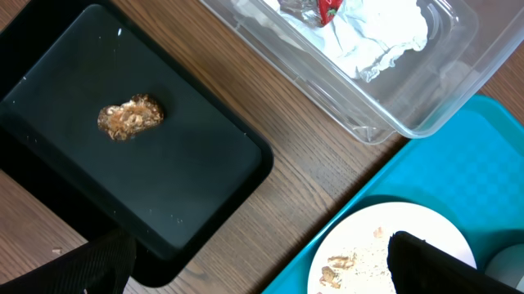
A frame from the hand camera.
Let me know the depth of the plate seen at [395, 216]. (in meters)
The plate seen at [395, 216] sits about 0.295 m away.

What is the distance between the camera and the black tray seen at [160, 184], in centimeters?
About 29.4 cm.

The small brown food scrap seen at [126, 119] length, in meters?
Best guess, 0.064 m.

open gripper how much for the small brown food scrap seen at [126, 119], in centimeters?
roughly 3.1 cm

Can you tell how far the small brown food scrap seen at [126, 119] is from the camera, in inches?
That's 10.5 in.

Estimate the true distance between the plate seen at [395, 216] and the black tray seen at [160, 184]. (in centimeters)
About 26.4 cm.

